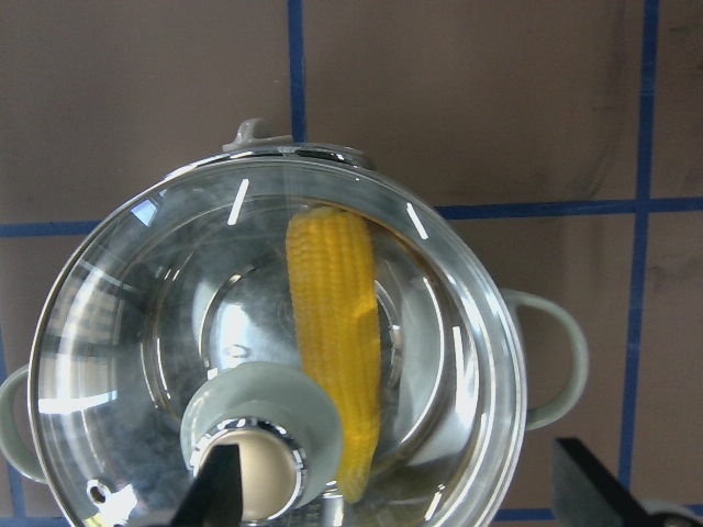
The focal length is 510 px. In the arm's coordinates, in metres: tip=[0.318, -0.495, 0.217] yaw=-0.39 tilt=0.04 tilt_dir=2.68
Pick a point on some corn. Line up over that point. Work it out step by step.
Corn: at (327, 240)
Where the gripper would land: (383, 341)
Offset right in the image ≈ -0.030 m
Offset up in the image ≈ 0.060 m
Image right, in the arm's axes = (cos(yaw), sin(yaw)) = (cos(-0.39), sin(-0.39)) = (0.925, -0.380)
Image up, in the arm's axes = (-sin(yaw), cos(yaw)) = (0.380, 0.925)
Move = offset right × image right + offset up × image up = -0.030 × (0.925, -0.380) + 0.060 × (0.380, 0.925) = (-0.005, 0.067) m
New position = tip + move = (0.318, -0.495) + (-0.005, 0.067) = (0.313, -0.428) m
Length of the move = √((-0.005)² + 0.067²) = 0.067 m
Lined up to begin with (within 0.02 m)? 0.067 ≥ 0.02, so no
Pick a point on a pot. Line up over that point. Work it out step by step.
Pot: at (275, 304)
Where the gripper would land: (383, 341)
Offset right in the image ≈ -0.071 m
Offset up in the image ≈ 0.016 m
Image right, in the arm's axes = (cos(yaw), sin(yaw)) = (cos(-0.39), sin(-0.39)) = (0.925, -0.380)
Image up, in the arm's axes = (-sin(yaw), cos(yaw)) = (0.380, 0.925)
Move = offset right × image right + offset up × image up = -0.071 × (0.925, -0.380) + 0.016 × (0.380, 0.925) = (-0.060, 0.042) m
New position = tip + move = (0.318, -0.495) + (-0.060, 0.042) = (0.258, -0.453) m
Length of the move = √((-0.060)² + 0.042²) = 0.073 m
Lined up to begin with (within 0.02 m)? 0.073 ≥ 0.02, so no
